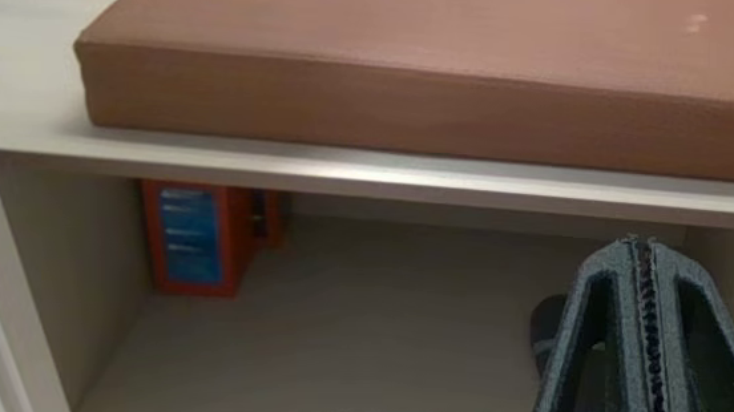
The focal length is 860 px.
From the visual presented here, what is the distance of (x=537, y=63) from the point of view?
31.92 inches

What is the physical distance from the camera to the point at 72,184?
1.065 meters

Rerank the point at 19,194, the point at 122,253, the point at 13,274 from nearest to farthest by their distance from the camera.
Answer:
the point at 13,274 → the point at 19,194 → the point at 122,253

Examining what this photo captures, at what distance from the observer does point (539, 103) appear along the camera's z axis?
79.4 centimetres

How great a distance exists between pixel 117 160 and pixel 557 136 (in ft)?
1.289

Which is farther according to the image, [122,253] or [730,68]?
[122,253]

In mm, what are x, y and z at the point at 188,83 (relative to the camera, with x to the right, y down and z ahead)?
(-154, -106, 842)

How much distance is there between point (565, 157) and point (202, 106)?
1.109ft

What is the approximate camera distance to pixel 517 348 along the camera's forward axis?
3.715ft

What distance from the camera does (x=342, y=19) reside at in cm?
89.5

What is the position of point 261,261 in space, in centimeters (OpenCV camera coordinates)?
(-14.8, 8.5, 131.5)

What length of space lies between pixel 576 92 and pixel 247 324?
1.981ft

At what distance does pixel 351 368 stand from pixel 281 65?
45.2 centimetres

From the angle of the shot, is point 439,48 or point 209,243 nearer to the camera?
point 439,48

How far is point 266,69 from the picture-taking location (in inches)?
32.46

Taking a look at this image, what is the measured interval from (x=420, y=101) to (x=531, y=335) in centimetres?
44.9

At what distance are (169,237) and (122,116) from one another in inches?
15.31

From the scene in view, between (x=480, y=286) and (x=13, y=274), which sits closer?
(x=13, y=274)

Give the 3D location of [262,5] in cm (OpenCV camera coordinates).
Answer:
(-9.6, -19.4, 92.3)

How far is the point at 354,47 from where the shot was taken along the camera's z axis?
0.834 metres

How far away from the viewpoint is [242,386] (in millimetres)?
1102

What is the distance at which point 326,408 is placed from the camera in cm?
106.3

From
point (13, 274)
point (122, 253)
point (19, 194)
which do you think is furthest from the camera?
point (122, 253)
